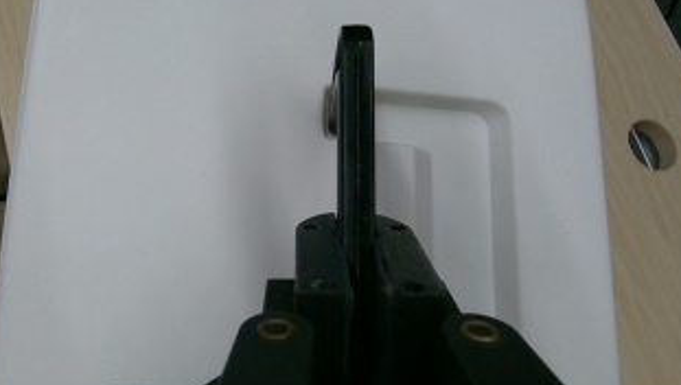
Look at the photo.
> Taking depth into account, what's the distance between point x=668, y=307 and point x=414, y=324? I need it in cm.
41.7 cm.
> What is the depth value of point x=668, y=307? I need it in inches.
15.7 in.
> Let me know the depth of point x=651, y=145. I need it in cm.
46.0 cm.
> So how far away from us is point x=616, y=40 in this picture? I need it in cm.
47.9 cm.
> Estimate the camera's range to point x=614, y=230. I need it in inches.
16.1 in.
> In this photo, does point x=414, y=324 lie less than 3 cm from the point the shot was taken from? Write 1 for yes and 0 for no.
0
